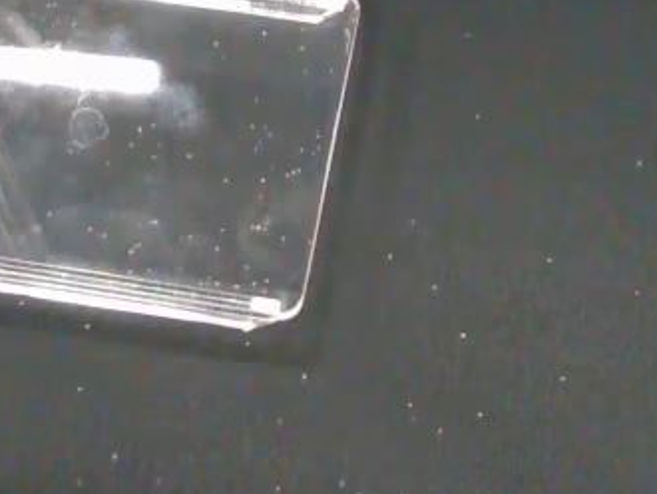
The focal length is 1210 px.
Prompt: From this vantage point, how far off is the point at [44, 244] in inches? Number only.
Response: 11.4

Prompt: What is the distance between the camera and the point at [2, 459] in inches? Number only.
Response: 10.5

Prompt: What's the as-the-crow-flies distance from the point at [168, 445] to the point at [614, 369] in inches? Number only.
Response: 4.0

